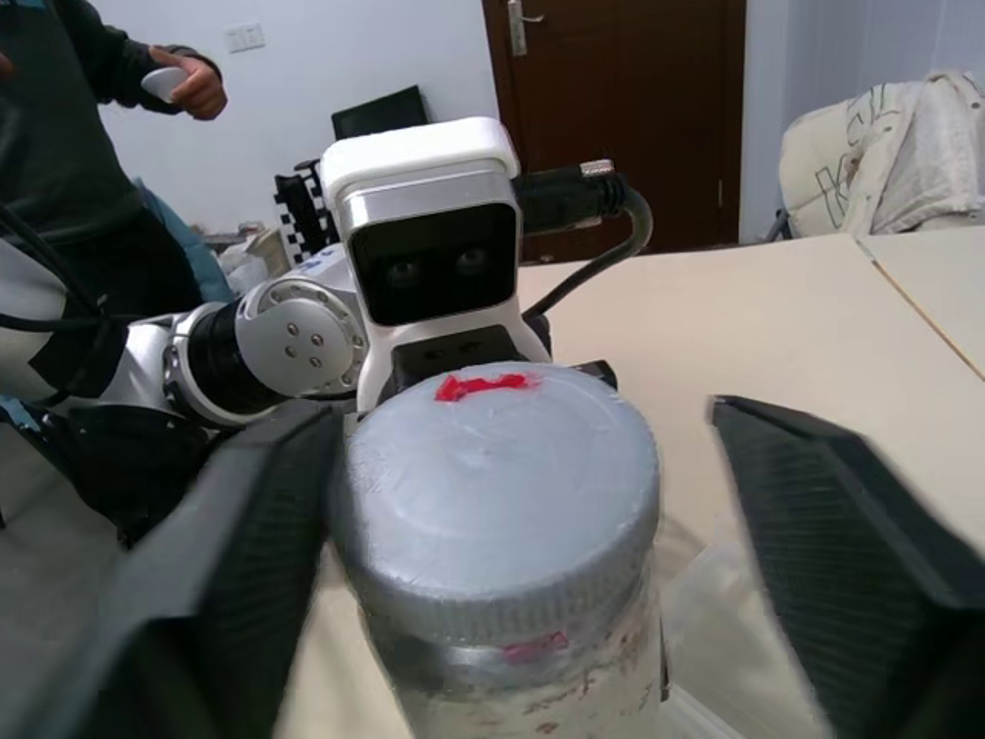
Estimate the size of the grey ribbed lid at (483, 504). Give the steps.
Actual span ~ 4.6 cm
Edge pixels: (334, 504), (657, 504)
Span in the image = 657 - 334 = 323 px
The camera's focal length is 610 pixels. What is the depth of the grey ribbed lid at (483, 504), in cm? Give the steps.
Depth = focal length * actual span / span in the image = 610 * 4.6 / 323 = 8.7 cm
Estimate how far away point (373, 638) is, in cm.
8.7
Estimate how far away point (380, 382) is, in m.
0.187
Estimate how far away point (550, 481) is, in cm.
8.5
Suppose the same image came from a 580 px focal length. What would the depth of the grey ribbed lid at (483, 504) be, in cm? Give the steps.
Depth = focal length * actual span / span in the image = 580 * 4.6 / 323 = 8.3 cm
